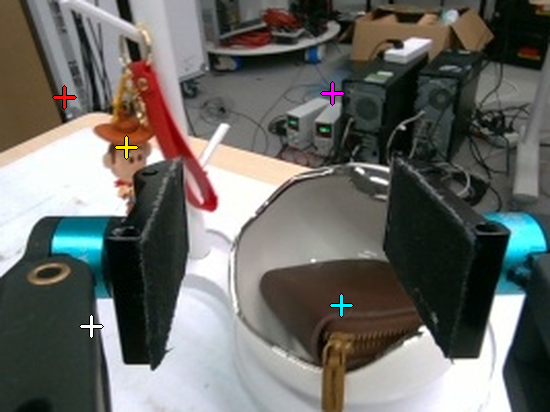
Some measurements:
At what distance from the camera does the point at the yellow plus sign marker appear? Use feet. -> 1.0 feet
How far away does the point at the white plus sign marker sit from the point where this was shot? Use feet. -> 0.2 feet
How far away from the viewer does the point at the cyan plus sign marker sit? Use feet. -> 0.7 feet
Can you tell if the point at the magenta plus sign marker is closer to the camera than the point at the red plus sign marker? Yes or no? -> No
